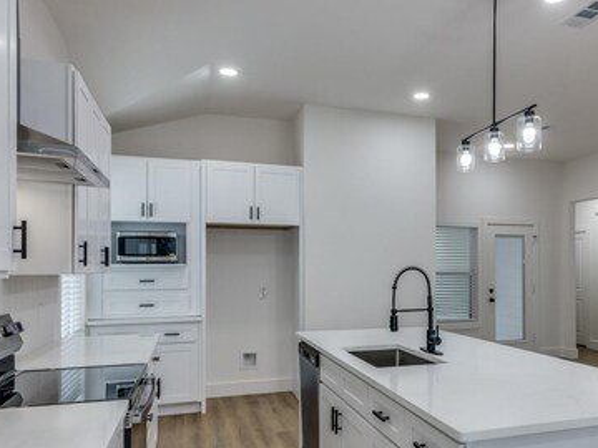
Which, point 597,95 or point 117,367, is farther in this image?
point 597,95

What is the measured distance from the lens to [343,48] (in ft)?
12.8

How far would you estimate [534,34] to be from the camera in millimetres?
3429

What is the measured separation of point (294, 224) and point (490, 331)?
11.3 feet

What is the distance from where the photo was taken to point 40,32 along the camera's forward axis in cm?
322

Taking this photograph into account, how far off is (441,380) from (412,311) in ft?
9.70

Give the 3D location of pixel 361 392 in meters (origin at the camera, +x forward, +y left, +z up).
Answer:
(2.47, -0.30, -0.80)

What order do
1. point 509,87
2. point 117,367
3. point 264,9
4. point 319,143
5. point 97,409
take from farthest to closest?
point 319,143
point 509,87
point 264,9
point 117,367
point 97,409

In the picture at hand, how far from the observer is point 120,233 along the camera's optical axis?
16.5ft

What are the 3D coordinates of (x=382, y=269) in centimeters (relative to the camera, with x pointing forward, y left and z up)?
(539, -88, -48)

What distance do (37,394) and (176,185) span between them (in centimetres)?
307

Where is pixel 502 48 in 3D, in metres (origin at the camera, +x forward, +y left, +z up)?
(3.70, -1.48, 1.27)

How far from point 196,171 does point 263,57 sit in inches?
58.3

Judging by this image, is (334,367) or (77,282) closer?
(334,367)

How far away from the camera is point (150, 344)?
11.6 ft

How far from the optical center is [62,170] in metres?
2.41

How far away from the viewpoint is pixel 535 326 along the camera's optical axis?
280 inches

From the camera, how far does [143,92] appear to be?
181 inches

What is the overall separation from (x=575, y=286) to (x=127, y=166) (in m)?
6.21

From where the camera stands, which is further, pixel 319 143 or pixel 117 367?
pixel 319 143

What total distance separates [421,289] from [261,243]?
1.81m

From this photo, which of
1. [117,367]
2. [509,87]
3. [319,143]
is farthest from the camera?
[319,143]

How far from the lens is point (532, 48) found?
366cm
